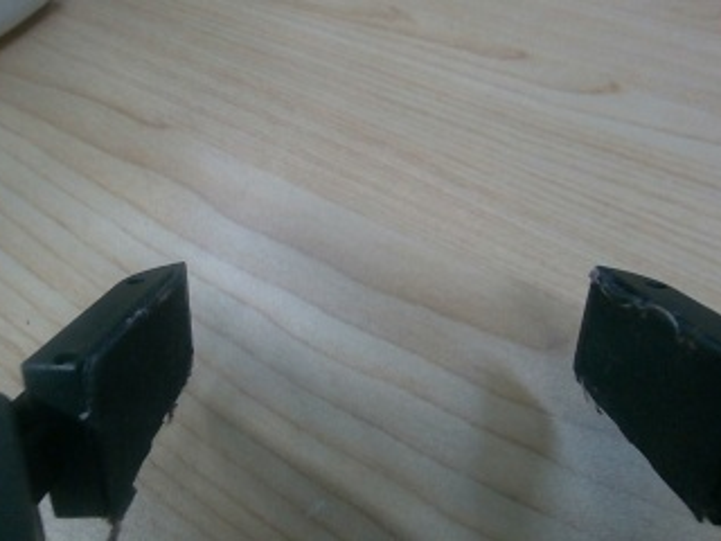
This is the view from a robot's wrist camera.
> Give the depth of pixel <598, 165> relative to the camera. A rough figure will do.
Somewhere near 15 cm.
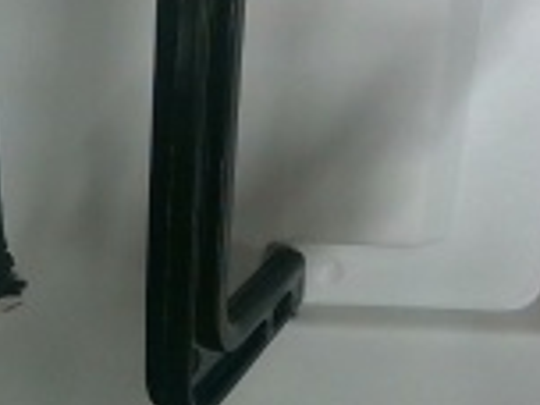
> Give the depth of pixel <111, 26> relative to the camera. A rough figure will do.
Somewhere near 13 cm.
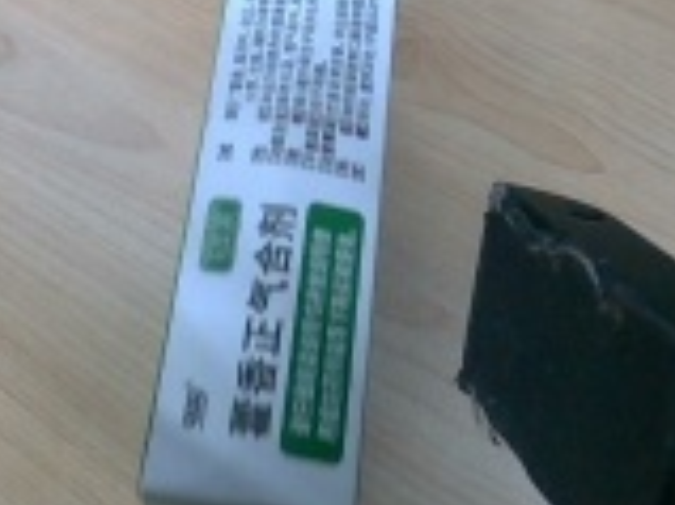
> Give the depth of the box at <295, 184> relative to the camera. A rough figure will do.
Somewhere near 14 cm.
